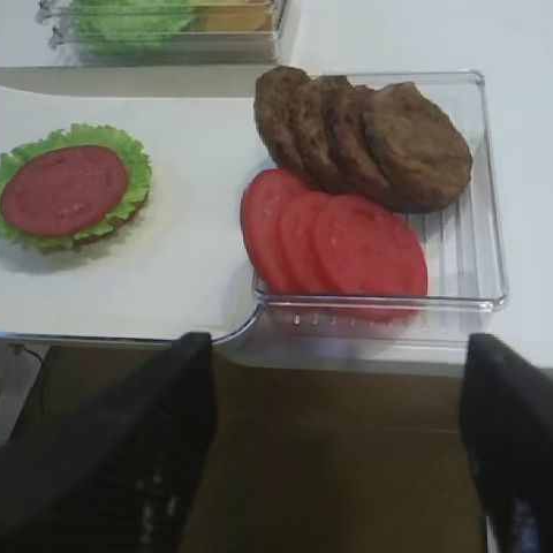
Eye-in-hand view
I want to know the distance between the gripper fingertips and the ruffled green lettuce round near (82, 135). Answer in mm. 371
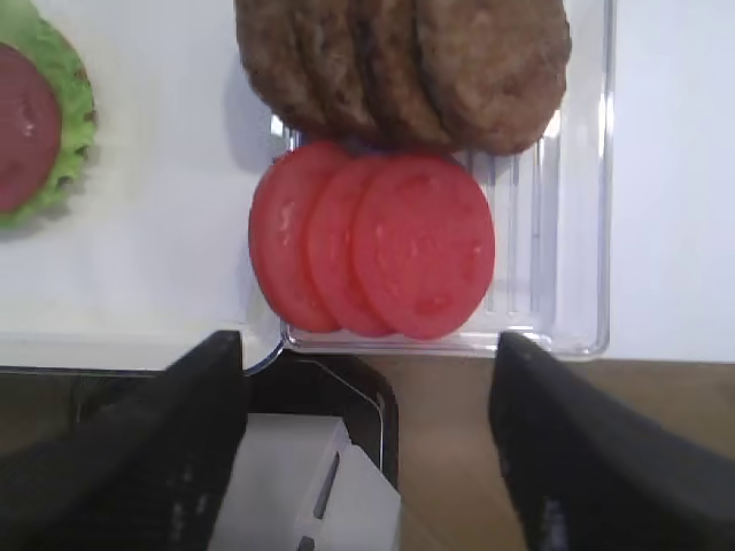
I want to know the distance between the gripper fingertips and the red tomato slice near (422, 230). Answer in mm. 129
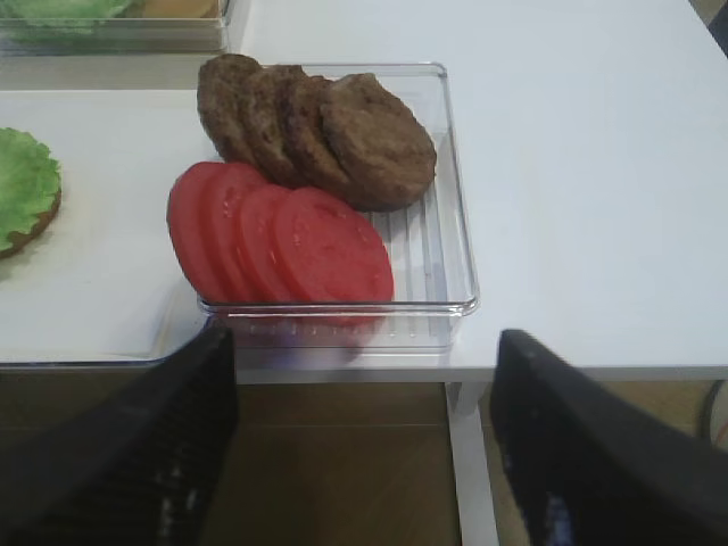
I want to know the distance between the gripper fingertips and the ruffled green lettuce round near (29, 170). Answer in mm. 315
